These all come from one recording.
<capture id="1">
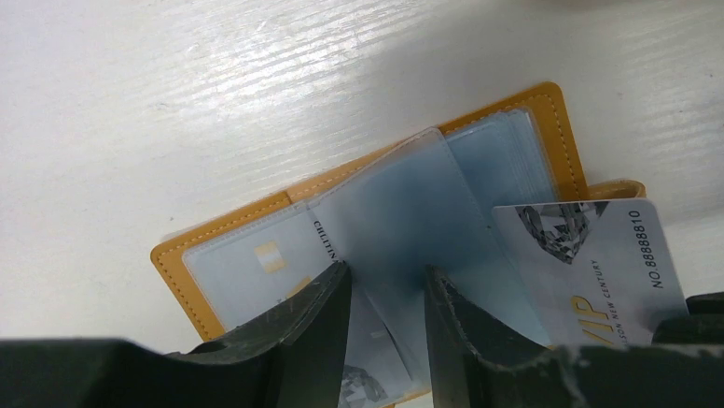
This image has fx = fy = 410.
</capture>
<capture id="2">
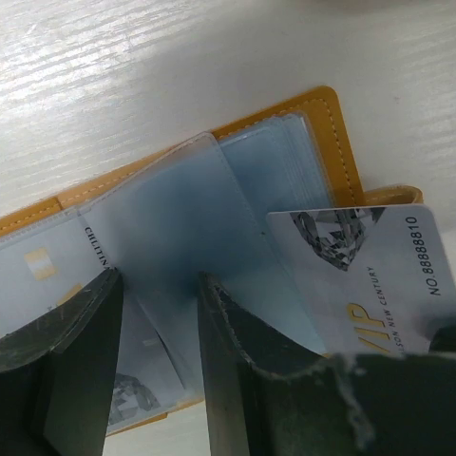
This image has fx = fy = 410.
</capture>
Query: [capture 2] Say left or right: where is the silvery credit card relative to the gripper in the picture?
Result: right
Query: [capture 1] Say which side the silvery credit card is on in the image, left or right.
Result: right
